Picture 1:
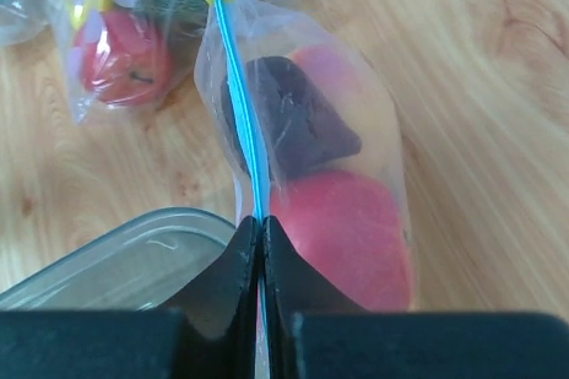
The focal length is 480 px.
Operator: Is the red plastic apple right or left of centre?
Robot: Left.
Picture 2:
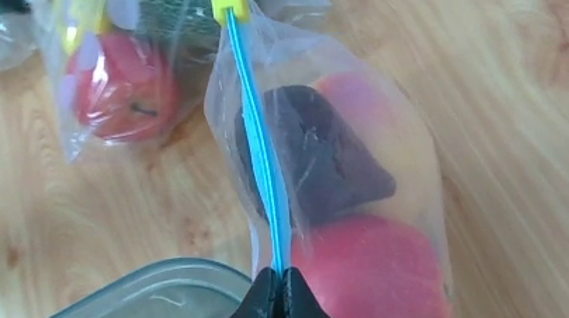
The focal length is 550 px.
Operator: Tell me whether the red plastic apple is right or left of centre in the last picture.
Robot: Left.
